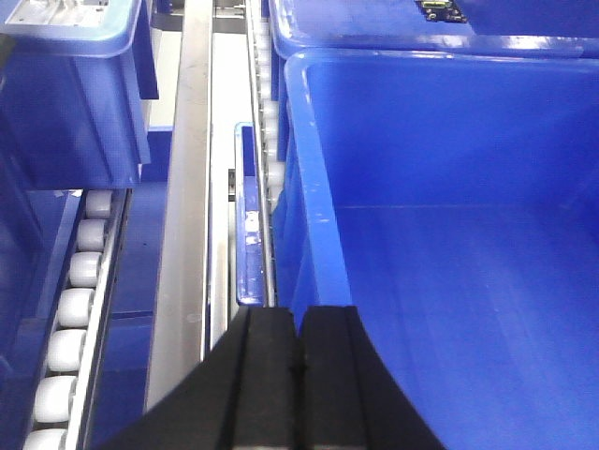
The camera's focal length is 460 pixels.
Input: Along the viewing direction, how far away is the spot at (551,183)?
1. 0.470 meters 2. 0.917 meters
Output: 1. 0.470 meters
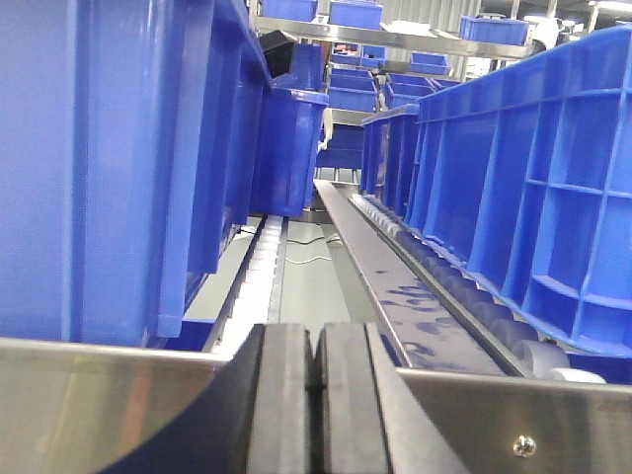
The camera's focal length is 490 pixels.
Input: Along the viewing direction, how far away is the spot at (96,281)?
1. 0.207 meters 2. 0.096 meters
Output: 1. 0.207 meters
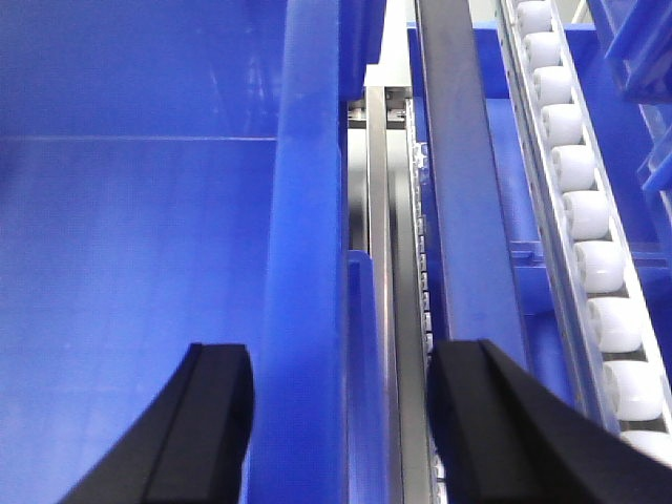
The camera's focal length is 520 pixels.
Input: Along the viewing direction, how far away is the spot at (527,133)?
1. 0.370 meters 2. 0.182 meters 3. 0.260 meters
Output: 1. 0.370 meters
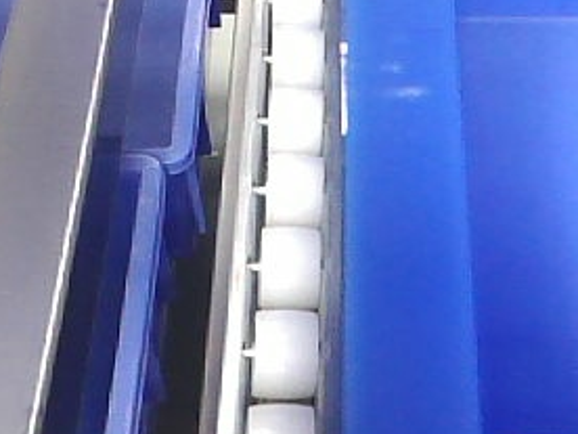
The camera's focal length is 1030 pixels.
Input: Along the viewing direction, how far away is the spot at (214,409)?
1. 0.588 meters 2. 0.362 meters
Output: 2. 0.362 meters
